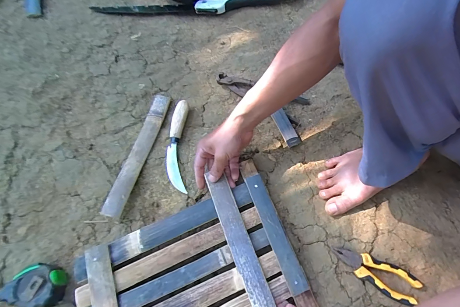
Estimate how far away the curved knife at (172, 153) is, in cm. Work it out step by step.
Edge pixels: (179, 100), (178, 190)
Actual size across the view: about 19.1 cm
Size in pixels = sqrt((179 - 178)^2 + (190 - 100)^2) = 90 px
Focal length: about 260 px
Distance = focal length * actual size / size in pixels = 260 * 19.1 / 90 = 55.2 cm
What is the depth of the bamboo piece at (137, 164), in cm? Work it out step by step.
Edge pixels: (165, 95), (108, 217)
Actual size across the view: about 28.1 cm
Size in pixels = sqrt((165 - 108)^2 + (217 - 95)^2) = 135 px
Distance = focal length * actual size / size in pixels = 260 * 28.1 / 135 = 54.1 cm
